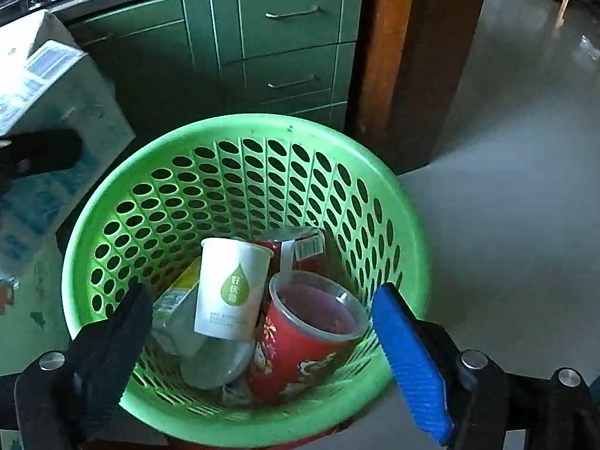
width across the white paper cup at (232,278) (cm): 6
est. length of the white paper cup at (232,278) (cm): 9
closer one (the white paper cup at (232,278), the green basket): white paper cup
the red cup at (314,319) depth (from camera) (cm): 29
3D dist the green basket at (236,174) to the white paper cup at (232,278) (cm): 11
